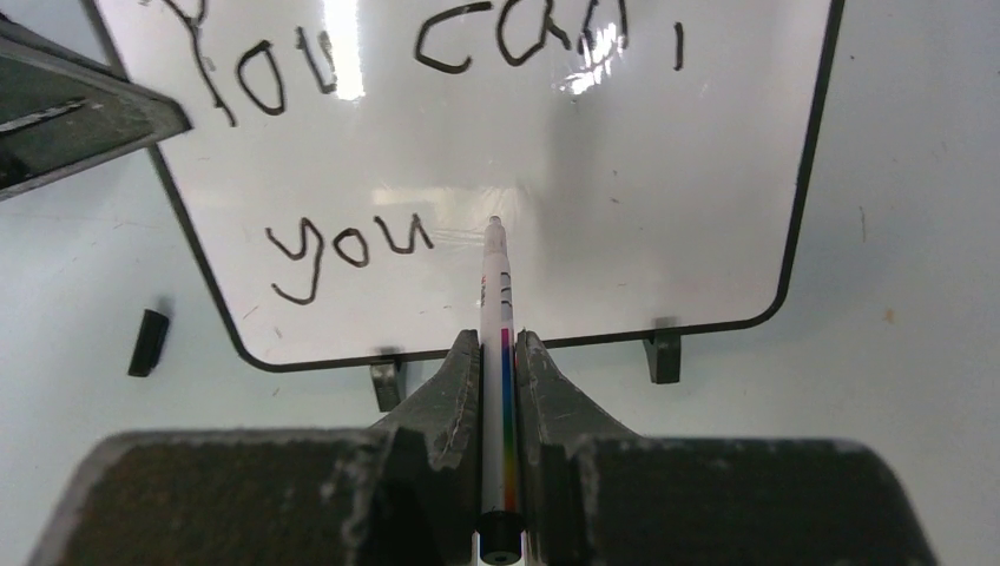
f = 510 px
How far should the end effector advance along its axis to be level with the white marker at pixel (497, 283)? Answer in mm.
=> Approximately 21 millimetres.
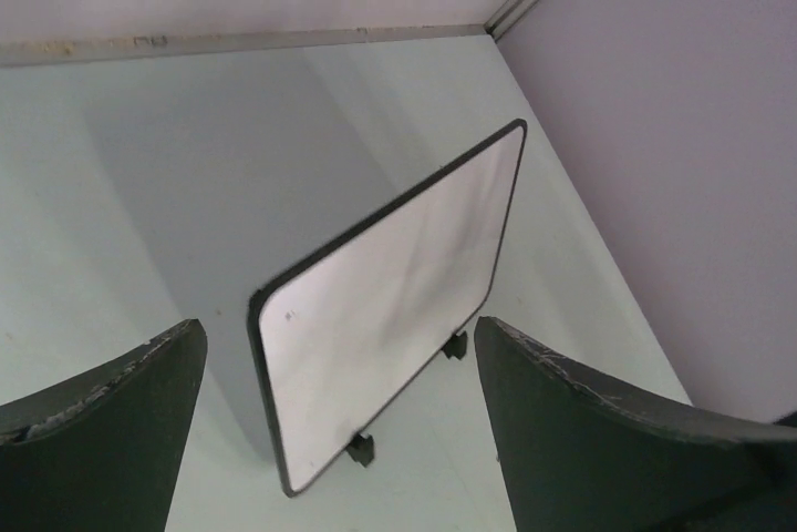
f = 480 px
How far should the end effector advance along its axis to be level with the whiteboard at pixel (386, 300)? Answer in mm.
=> Approximately 115 millimetres.
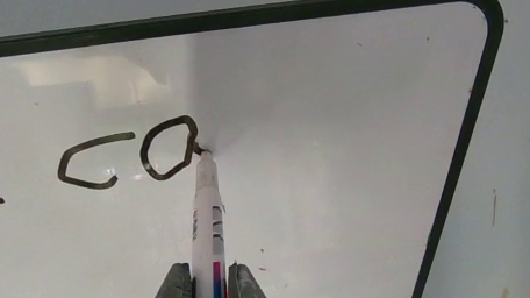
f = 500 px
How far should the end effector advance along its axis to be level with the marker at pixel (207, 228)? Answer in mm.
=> Approximately 14 millimetres.
